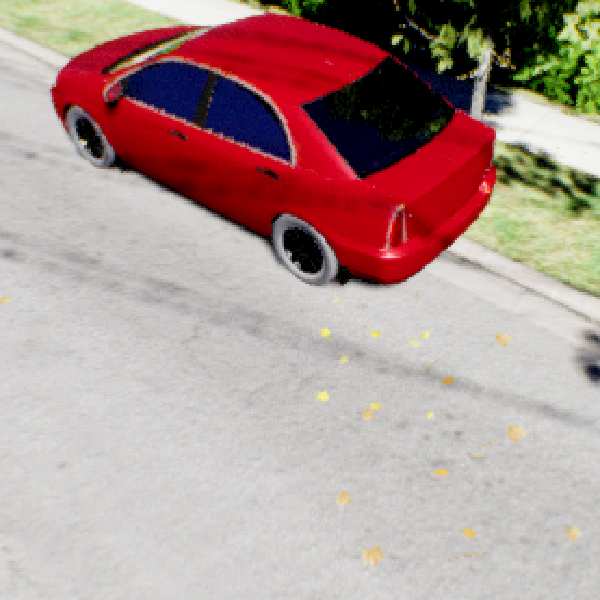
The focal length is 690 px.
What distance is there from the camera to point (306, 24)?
6641 millimetres

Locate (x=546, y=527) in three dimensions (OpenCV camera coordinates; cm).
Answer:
(164, 150, 450)

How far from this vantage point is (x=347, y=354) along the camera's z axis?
567cm

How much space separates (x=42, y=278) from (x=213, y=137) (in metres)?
2.01

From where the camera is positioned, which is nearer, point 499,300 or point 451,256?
point 499,300

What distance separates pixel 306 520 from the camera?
4.58 metres

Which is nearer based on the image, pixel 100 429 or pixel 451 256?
pixel 100 429

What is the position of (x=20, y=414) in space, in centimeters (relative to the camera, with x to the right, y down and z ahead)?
(-204, 84, 528)

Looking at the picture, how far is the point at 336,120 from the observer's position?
5.63 metres

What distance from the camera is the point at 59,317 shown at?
6036 mm

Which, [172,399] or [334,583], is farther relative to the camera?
[172,399]

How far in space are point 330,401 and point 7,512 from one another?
2.31 metres

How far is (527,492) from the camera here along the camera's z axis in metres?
4.69

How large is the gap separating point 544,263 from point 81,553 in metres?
4.53

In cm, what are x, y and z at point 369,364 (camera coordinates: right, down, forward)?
(58, 52, 558)

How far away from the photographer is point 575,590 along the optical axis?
4.18 metres

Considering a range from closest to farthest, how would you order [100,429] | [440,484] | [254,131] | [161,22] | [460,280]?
1. [440,484]
2. [100,429]
3. [254,131]
4. [460,280]
5. [161,22]

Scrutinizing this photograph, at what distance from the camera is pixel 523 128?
8202mm

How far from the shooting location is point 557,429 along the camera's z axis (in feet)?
16.6

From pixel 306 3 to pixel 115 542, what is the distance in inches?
331

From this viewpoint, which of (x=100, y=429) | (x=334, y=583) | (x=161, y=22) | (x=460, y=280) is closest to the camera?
(x=334, y=583)

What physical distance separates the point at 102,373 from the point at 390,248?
248 cm

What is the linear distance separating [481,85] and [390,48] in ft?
11.9
